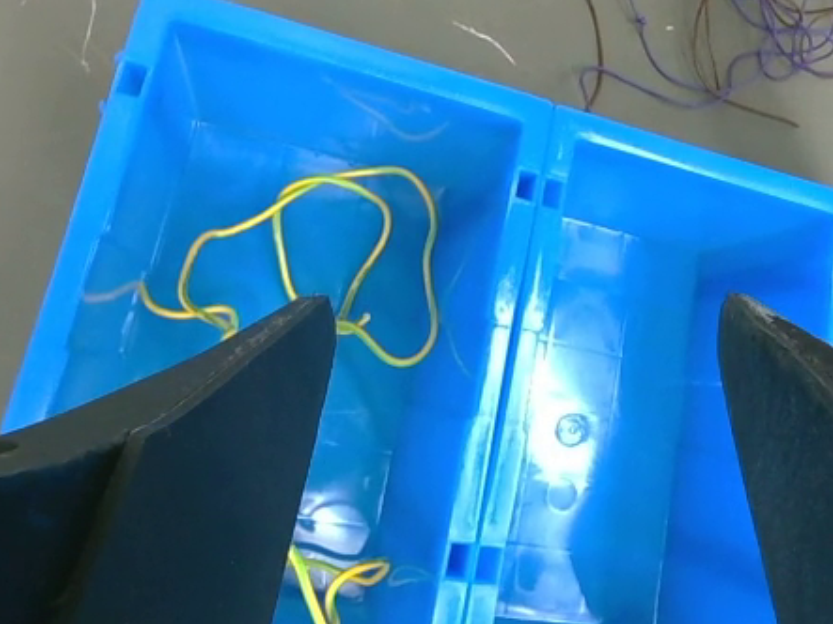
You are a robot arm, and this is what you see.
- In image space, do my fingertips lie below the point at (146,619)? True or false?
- false
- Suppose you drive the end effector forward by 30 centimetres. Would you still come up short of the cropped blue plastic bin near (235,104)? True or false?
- false
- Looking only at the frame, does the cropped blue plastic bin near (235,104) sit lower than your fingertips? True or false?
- false
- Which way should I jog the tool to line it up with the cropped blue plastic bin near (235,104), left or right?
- left
